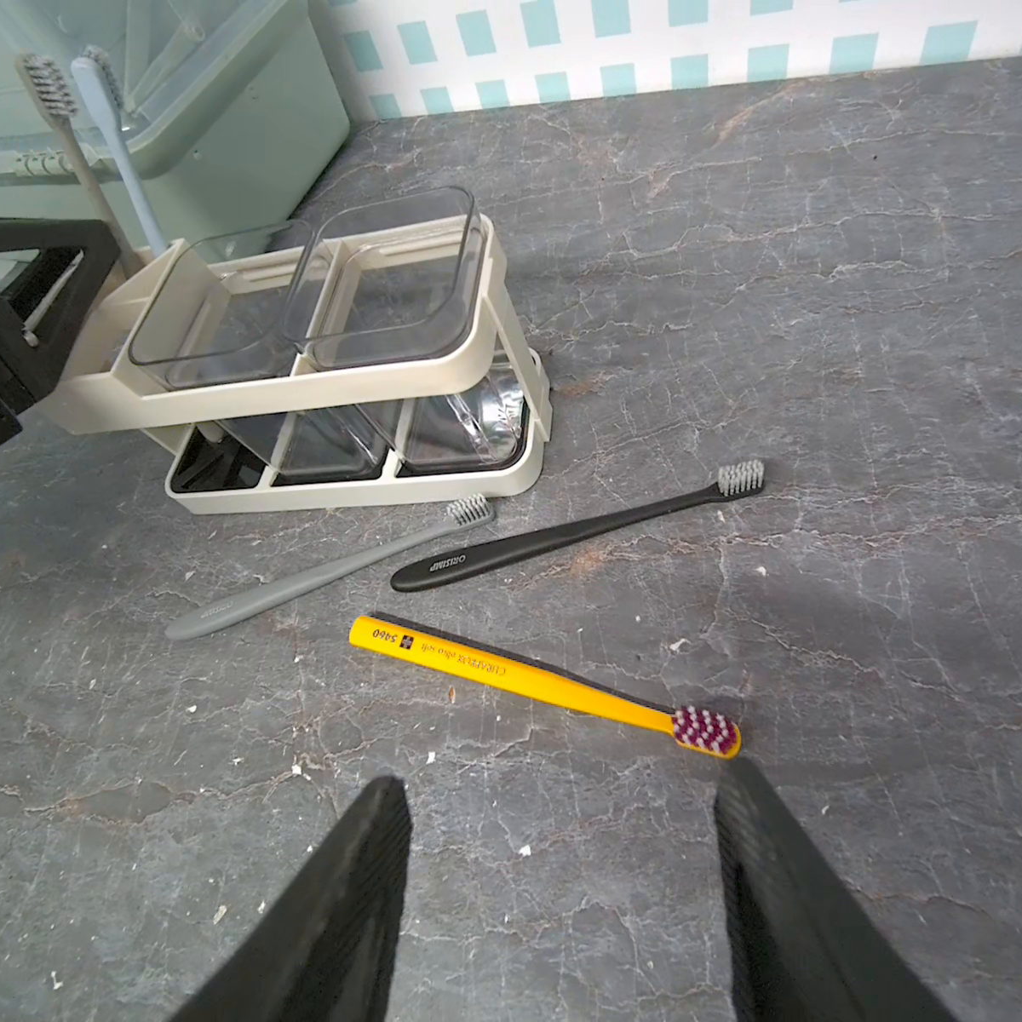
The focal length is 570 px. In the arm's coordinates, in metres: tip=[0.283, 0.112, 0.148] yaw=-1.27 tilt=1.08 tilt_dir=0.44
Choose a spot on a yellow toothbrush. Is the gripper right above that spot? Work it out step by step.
Yellow toothbrush: pixel (697, 729)
Spot straight below the gripper: (643, 871)
Offset right in the picture ≈ 0.024 m
Offset up in the picture ≈ 0.041 m
Picture right, in the arm's axes = (cos(yaw), sin(yaw)) = (cos(-1.27), sin(-1.27)) = (0.296, -0.955)
Picture up, in the arm's axes = (-sin(yaw), cos(yaw)) = (0.955, 0.296)
Move = offset right * picture right + offset up * picture up = 0.024 * (0.296, -0.955) + 0.041 * (0.955, 0.296) = (0.046, -0.011) m
Goal = tip + move = (0.283, 0.112) + (0.046, -0.011) = (0.329, 0.101) m
Length of the move = sqrt(0.046^2 + (-0.011)^2) = 0.047 m
Lined up (within 0.02 m)? 0.047 >= 0.02, so no
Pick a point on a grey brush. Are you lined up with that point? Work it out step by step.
Grey brush: pixel (471, 513)
Spot straight below the gripper: (643, 871)
Offset right in the picture ≈ -0.075 m
Offset up in the picture ≈ 0.144 m
Picture right, in the arm's axes = (cos(yaw), sin(yaw)) = (cos(-1.27), sin(-1.27)) = (0.296, -0.955)
Picture up, in the arm's axes = (-sin(yaw), cos(yaw)) = (0.955, 0.296)
Move = offset right * picture right + offset up * picture up = -0.075 * (0.296, -0.955) + 0.144 * (0.955, 0.296) = (0.115, 0.114) m
Goal = tip + move = (0.283, 0.112) + (0.115, 0.114) = (0.398, 0.226) m
Length of the move = sqrt(0.115^2 + 0.114^2) = 0.162 m
Lined up (within 0.02 m)? 0.162 >= 0.02, so no
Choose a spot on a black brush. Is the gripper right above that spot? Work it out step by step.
Black brush: pixel (454, 565)
Spot straight below the gripper: (643, 871)
Offset right in the picture ≈ -0.083 m
Offset up in the picture ≈ 0.119 m
Picture right, in the arm's axes = (cos(yaw), sin(yaw)) = (cos(-1.27), sin(-1.27)) = (0.296, -0.955)
Picture up, in the arm's axes = (-sin(yaw), cos(yaw)) = (0.955, 0.296)
Move = offset right * picture right + offset up * picture up = -0.083 * (0.296, -0.955) + 0.119 * (0.955, 0.296) = (0.089, 0.114) m
Goal = tip + move = (0.283, 0.112) + (0.089, 0.114) = (0.372, 0.226) m
Length of the move = sqrt(0.089^2 + 0.114^2) = 0.145 m
Lined up (within 0.02 m)? 0.145 >= 0.02, so no
